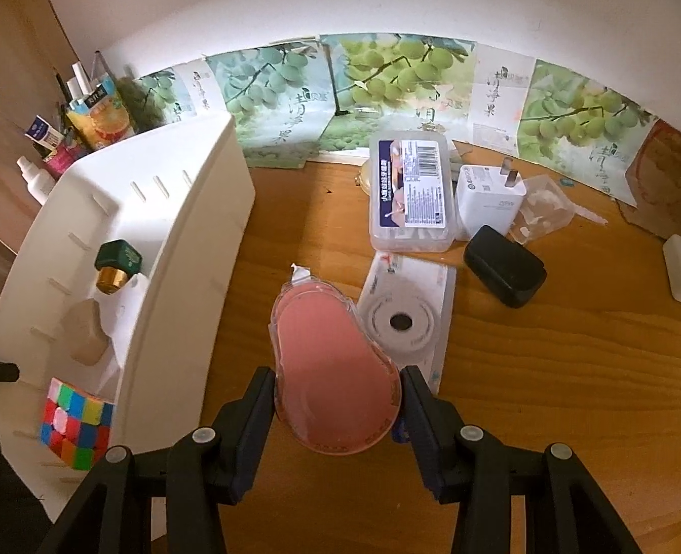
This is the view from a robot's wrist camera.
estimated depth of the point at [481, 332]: 207 mm
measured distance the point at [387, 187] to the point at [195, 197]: 136 mm
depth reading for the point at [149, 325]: 144 mm
